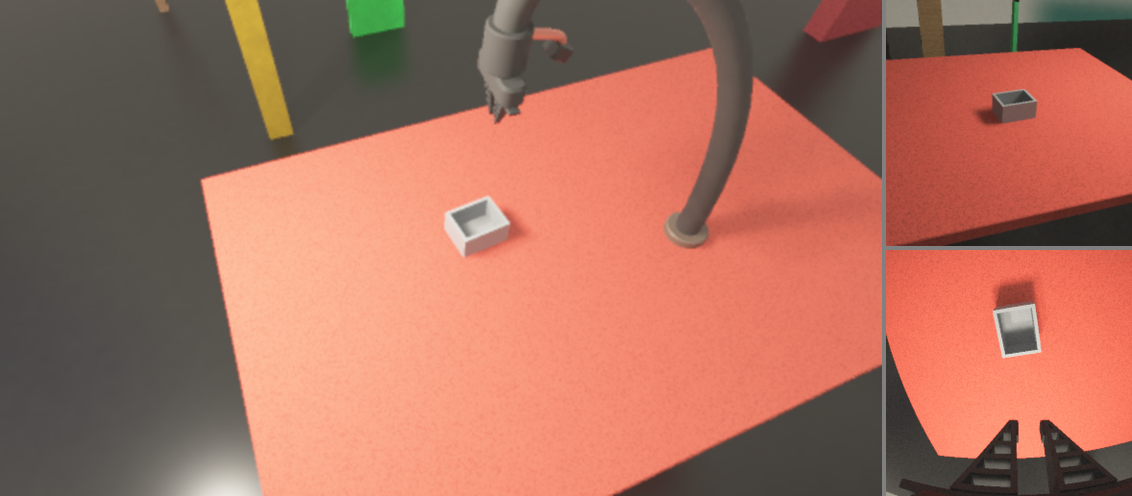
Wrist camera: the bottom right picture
Measured from the fingertips, the bin at (1017, 329) is 31.2 centimeters away.
